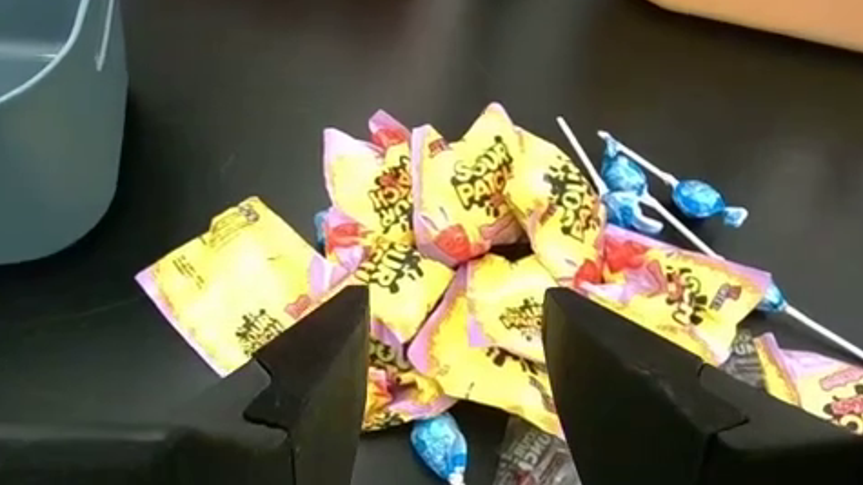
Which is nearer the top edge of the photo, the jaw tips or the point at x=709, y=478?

The jaw tips are nearer the top of the photo than the point at x=709, y=478.

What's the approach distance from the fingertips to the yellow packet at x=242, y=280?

Looking down the gripper's axis, the fingertips are behind the yellow packet at x=242, y=280 by 15.3 centimeters.

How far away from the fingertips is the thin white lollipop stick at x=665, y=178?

Measured from the fingertips, the thin white lollipop stick at x=665, y=178 is 28.4 centimeters away.

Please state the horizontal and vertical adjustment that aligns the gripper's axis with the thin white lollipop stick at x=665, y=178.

In the end effector's frame, pointing the fingers straight at the thin white lollipop stick at x=665, y=178 calls for a shift of 14.5 centimeters to the right and 4.4 centimeters down.

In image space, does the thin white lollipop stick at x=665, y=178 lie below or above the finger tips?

In the shot, the thin white lollipop stick at x=665, y=178 is above the finger tips.

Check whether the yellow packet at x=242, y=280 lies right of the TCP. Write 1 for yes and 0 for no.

0

